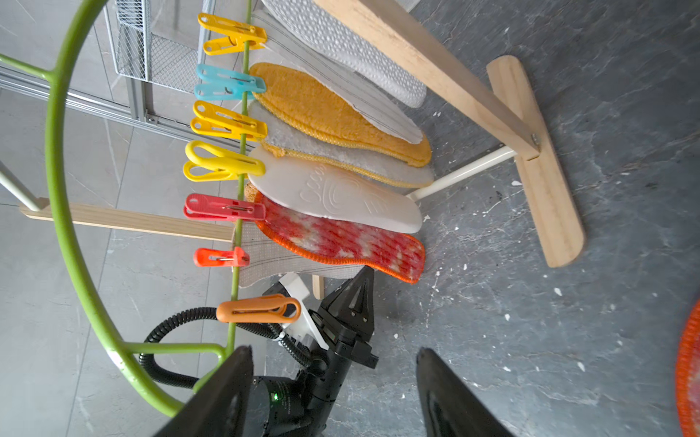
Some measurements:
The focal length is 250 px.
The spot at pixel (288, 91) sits 23.9 centimetres from the camera.
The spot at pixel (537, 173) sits 24.2 centimetres from the camera.
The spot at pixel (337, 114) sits 25.9 centimetres from the camera.
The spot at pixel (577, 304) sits 21.6 centimetres from the camera.
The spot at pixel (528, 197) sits 24.7 centimetres from the camera.
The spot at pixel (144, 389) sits 12.0 centimetres from the camera.
